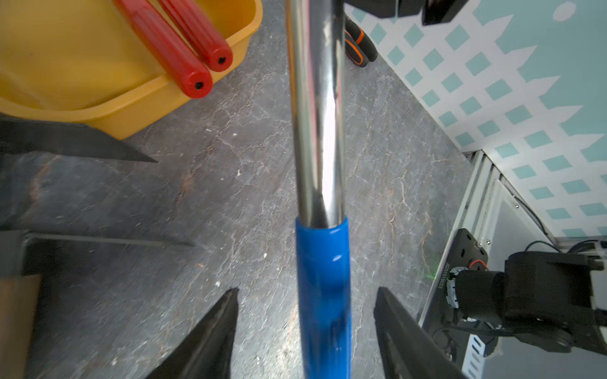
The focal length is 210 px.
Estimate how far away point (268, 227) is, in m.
0.250
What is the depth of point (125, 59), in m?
0.235
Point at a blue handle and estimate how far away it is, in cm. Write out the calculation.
Location: (323, 245)
Edge pixels: (298, 300), (350, 298)
Apparent size = sqrt((350 - 298)^2 + (300 - 298)^2) = 52 px
Physical size ≈ 2.2 cm
Distance from the camera = focal length * physical size / apparent size = 210 * 2.2 / 52 = 8.9 cm
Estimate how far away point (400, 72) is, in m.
0.490
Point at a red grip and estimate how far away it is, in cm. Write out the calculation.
Location: (184, 67)
Edge pixels: (152, 53), (176, 33)
Apparent size = sqrt((176 - 152)^2 + (53 - 33)^2) = 31 px
Physical size ≈ 2.4 cm
Distance from the camera = focal length * physical size / apparent size = 210 * 2.4 / 31 = 16.3 cm
